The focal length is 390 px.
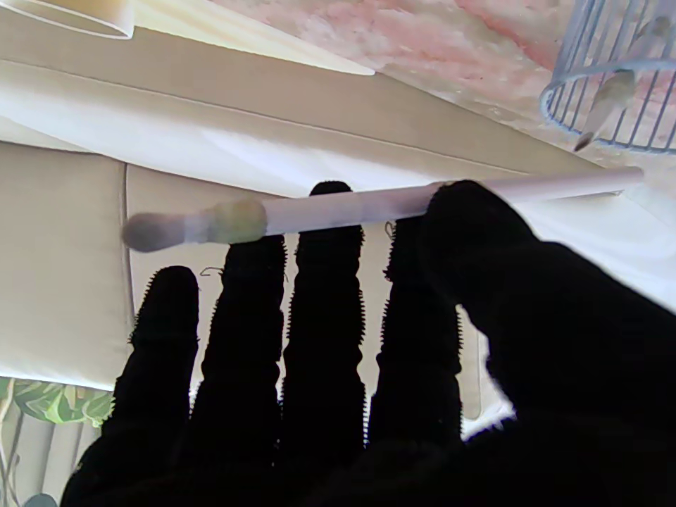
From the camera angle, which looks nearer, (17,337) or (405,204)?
(405,204)

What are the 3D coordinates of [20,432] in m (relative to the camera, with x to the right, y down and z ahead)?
(-0.328, 0.184, 0.375)

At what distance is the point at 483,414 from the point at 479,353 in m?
0.076

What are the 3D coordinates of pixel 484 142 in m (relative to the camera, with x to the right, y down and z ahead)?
(0.176, -0.134, 0.473)

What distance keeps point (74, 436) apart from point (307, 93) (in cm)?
44.0

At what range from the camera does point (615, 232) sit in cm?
54.8

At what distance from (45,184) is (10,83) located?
0.300 feet

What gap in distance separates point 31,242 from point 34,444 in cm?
21.3

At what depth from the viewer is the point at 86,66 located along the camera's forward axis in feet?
1.139

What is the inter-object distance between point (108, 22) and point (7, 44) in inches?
3.53

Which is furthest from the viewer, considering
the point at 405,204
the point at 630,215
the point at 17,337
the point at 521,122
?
the point at 630,215

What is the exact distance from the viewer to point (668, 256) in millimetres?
588

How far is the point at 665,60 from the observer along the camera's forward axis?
13.3 cm

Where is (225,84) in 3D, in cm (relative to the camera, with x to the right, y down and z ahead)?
(-11.5, -17.3, 38.6)

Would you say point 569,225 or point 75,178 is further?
point 569,225

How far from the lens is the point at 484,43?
327 millimetres

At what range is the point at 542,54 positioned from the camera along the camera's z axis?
12.59 inches

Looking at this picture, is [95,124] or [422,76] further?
[422,76]

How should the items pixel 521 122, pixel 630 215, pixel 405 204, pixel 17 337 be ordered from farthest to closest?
pixel 630 215 > pixel 521 122 > pixel 17 337 > pixel 405 204

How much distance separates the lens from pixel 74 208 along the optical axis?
360 millimetres

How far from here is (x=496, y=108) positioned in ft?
1.449

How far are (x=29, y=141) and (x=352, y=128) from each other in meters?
0.316

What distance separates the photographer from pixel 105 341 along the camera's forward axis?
14.64 inches
